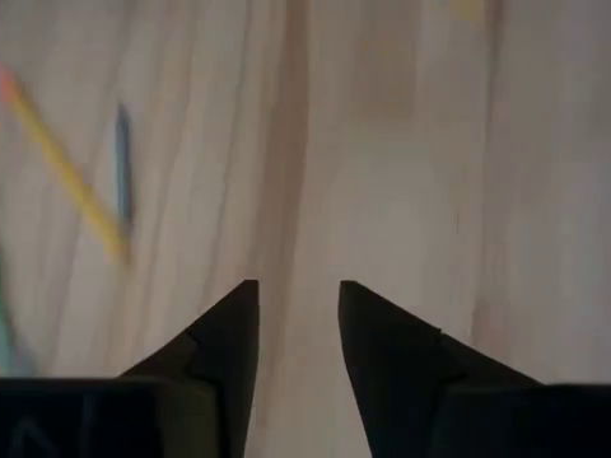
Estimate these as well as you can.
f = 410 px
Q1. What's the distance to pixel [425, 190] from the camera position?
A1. 26.4cm.

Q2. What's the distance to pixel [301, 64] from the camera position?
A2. 28.3cm.

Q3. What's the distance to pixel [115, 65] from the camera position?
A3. 28.6cm.

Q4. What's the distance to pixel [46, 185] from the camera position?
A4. 27.1cm.

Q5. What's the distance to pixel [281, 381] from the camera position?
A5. 24.4cm.

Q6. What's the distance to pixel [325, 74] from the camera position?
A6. 28.1cm.

